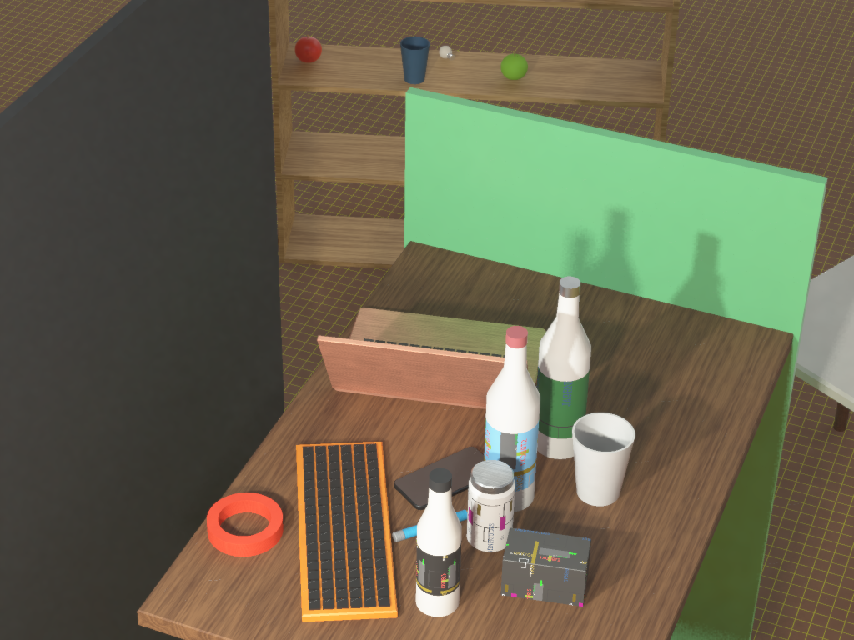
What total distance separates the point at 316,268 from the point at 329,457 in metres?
1.817

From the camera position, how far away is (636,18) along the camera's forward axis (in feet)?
18.592

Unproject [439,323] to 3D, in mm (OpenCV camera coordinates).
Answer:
(20, 6, 3104)

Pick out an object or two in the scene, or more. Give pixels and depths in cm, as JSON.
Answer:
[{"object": "laptop", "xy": [422, 364], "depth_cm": 282.1}]

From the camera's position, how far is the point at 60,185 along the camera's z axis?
2661mm

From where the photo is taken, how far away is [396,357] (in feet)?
9.230

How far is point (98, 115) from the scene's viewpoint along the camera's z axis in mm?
2717

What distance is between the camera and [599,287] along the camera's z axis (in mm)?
3213

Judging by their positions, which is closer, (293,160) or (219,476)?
(219,476)

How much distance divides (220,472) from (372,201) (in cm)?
151.8

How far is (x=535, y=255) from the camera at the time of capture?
3.230 metres

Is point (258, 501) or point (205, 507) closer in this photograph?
point (258, 501)

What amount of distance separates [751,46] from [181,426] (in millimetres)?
2841

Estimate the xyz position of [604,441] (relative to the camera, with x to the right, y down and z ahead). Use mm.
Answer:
(261, 179, 2787)

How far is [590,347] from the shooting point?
2766 millimetres

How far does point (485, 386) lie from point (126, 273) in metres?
0.581

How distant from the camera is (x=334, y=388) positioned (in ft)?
9.770

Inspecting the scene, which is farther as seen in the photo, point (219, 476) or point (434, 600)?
point (219, 476)
